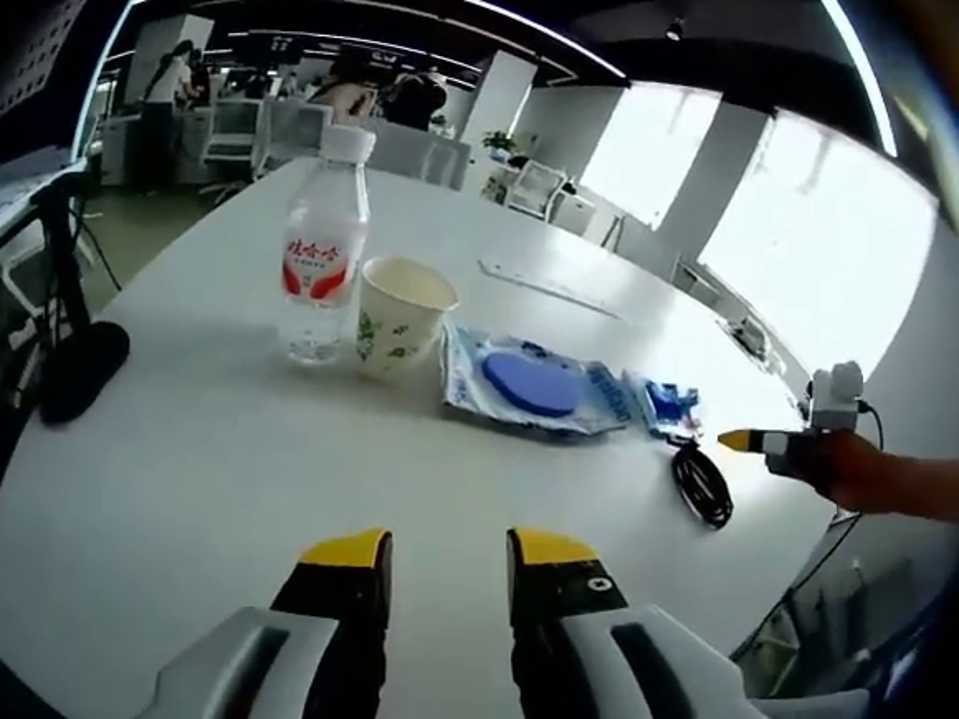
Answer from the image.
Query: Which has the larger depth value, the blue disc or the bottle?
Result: The blue disc
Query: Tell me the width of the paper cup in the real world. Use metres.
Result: 0.057 meters
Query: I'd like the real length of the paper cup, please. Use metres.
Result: 0.088 meters
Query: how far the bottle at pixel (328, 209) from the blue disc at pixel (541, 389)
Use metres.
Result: 0.235 meters
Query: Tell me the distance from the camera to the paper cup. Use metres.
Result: 0.261 meters
